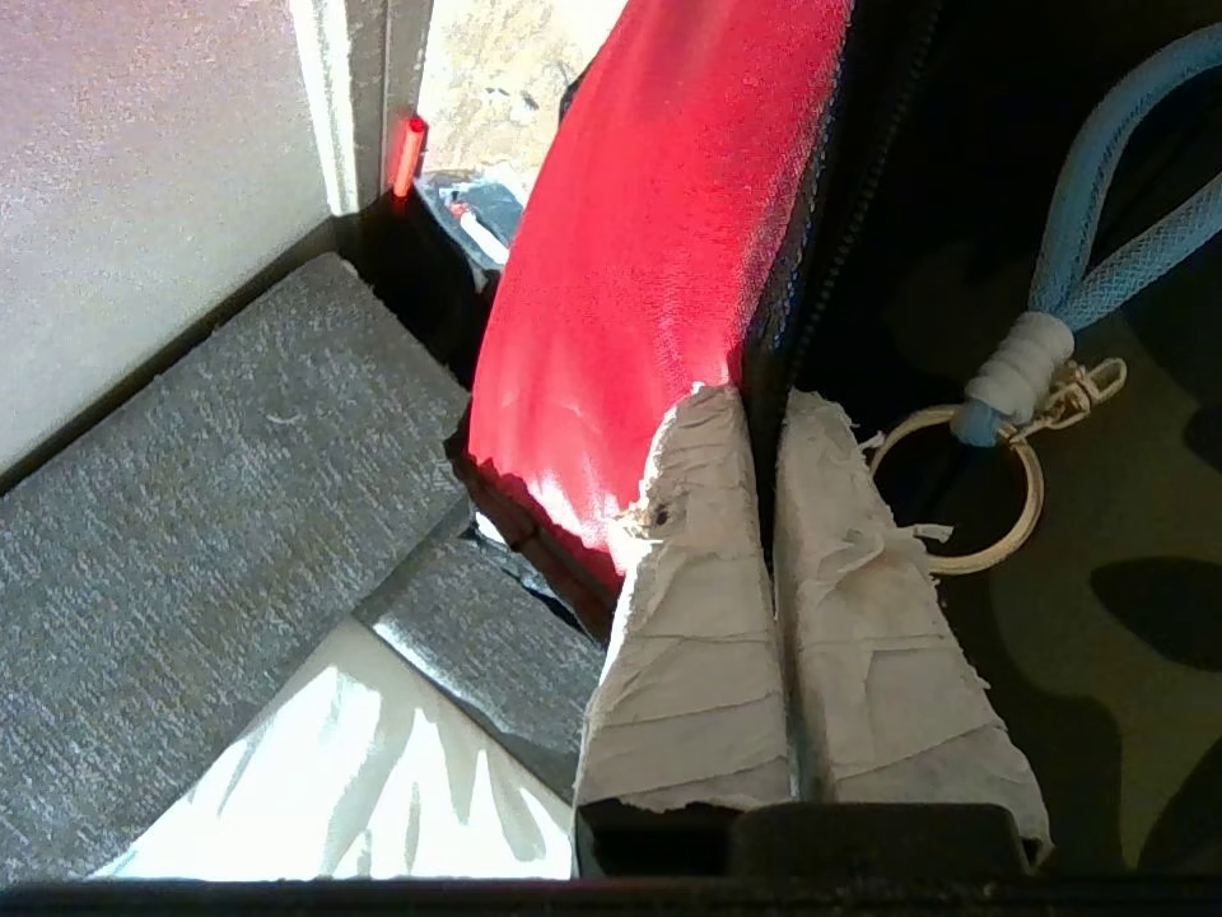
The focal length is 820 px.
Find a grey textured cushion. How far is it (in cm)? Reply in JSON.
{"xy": [98, 628], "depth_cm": 65.1}
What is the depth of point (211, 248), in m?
0.561
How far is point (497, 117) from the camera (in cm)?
50.5
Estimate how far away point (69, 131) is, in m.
0.318
